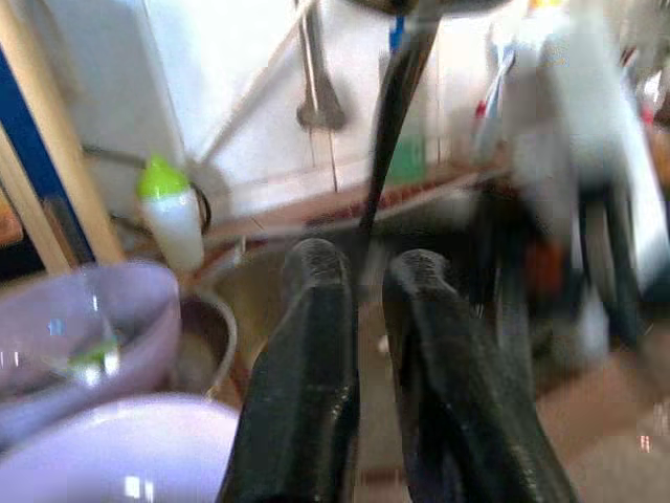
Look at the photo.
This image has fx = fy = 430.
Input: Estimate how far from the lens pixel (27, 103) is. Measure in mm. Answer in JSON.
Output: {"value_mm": 275}
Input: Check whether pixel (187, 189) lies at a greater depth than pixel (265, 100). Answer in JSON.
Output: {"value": false}
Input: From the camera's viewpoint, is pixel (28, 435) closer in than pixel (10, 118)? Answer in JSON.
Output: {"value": true}
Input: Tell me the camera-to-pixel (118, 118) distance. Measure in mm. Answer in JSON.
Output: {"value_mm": 448}
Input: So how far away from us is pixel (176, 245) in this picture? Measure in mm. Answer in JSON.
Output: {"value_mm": 422}
